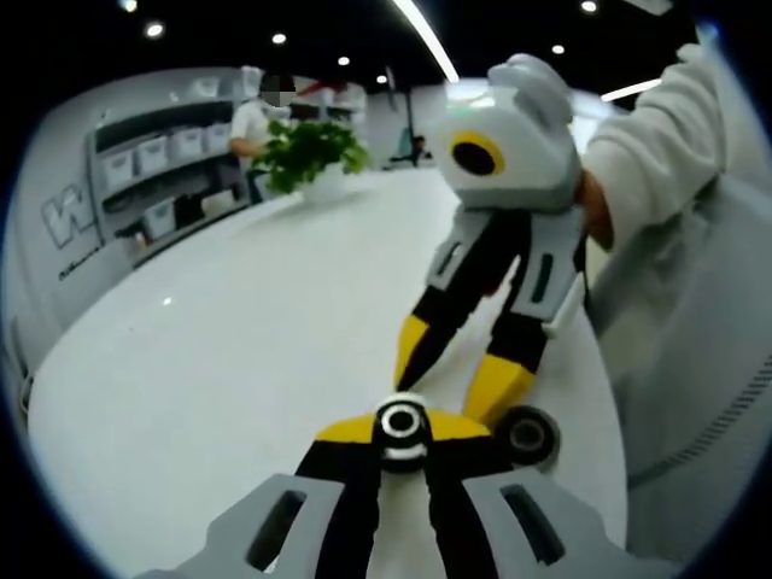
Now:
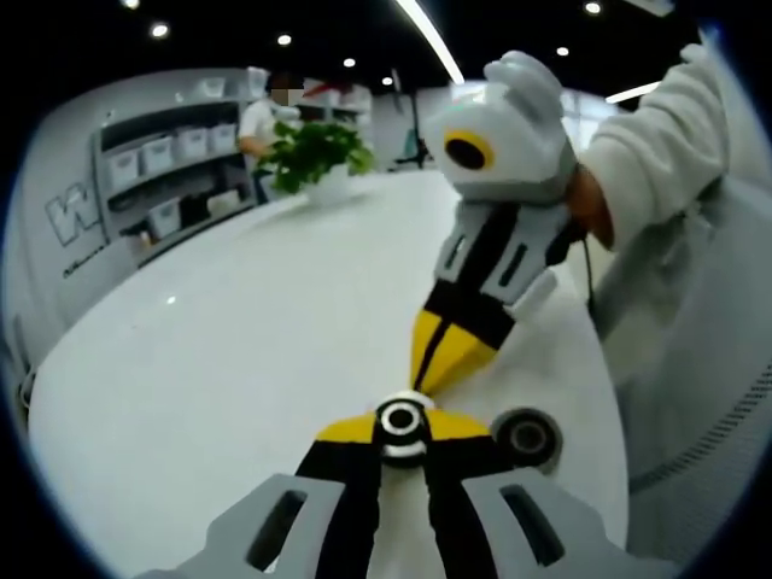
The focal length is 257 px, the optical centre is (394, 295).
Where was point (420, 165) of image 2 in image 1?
[415, 164]
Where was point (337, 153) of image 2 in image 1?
[331, 152]
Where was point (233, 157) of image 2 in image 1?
[227, 156]
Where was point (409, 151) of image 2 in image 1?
[404, 149]
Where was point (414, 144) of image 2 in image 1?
[409, 142]
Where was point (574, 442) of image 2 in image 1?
[572, 439]
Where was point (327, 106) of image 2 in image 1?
[322, 105]
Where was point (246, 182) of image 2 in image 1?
[240, 182]
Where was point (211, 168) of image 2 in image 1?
[206, 168]
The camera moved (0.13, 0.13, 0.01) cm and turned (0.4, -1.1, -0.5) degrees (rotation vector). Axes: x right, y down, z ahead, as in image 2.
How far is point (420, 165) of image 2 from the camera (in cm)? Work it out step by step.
Match in image 1: (415, 164)
Lens distortion: too large to triangulate
Depth by eye ≈ 184.3 cm
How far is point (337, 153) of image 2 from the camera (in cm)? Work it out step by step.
Match in image 1: (331, 152)
Lens distortion: too large to triangulate
Depth by eye ≈ 63.4 cm
